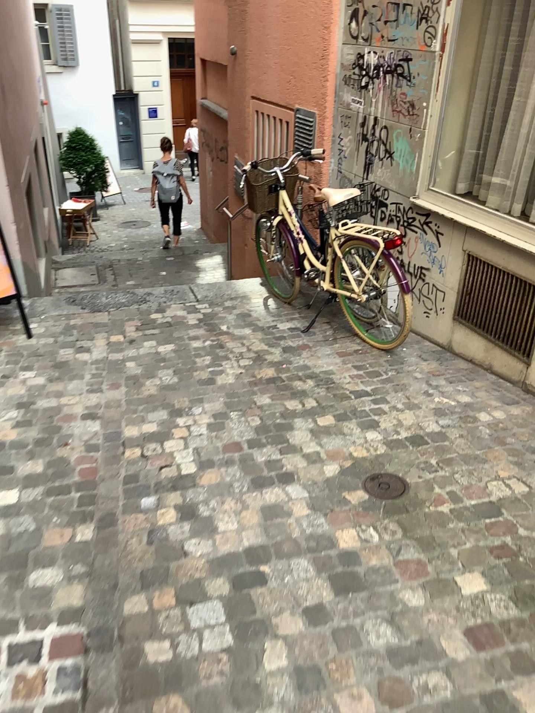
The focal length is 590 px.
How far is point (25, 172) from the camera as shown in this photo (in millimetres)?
4484

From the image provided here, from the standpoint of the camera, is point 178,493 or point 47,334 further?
point 47,334

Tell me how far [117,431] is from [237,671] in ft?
4.71

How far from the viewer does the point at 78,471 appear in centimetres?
252

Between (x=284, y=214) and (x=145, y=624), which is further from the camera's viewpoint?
(x=284, y=214)

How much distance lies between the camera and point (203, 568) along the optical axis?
199 cm

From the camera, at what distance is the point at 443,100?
3508mm

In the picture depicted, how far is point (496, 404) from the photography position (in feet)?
9.70

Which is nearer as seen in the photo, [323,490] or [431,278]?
[323,490]

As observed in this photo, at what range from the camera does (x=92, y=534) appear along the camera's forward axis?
2156mm

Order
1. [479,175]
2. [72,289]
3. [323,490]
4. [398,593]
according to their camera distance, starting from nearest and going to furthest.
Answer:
[398,593] < [323,490] < [479,175] < [72,289]

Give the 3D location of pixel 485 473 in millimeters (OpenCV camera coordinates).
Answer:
(891, 509, 2418)

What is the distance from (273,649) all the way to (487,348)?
2.19 metres

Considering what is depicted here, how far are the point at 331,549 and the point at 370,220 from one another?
2.64 m

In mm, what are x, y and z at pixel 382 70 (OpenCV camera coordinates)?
(723, -1750, 3717)

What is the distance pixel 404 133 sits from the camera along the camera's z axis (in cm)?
362

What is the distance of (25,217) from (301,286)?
7.10ft

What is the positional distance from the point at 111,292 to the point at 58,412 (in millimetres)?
1975

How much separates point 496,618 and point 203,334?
8.65ft

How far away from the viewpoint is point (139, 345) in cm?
381

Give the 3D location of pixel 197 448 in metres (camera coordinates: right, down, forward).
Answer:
(-0.31, 0.45, 2.68)

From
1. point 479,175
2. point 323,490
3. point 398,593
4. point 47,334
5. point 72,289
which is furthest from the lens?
point 72,289

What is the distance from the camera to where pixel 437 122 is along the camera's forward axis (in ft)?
11.7
